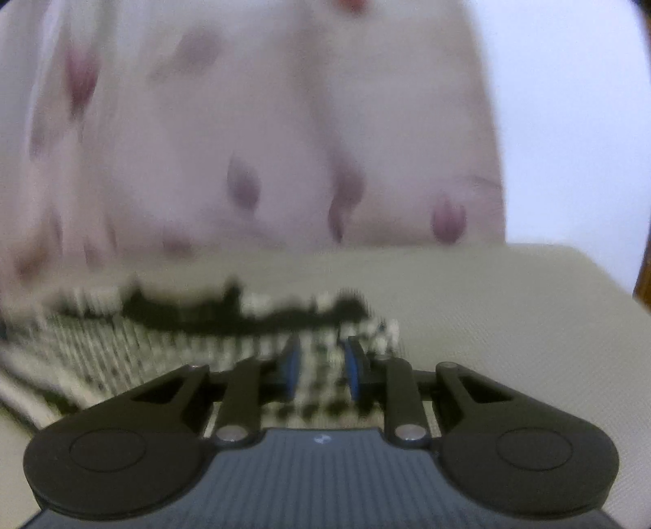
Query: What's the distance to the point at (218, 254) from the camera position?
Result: 46 cm
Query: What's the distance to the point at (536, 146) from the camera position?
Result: 34 cm
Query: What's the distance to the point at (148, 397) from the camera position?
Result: 7 cm
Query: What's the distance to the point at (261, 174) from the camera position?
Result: 41 cm
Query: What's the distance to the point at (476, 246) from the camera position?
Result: 39 cm
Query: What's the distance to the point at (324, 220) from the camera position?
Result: 44 cm
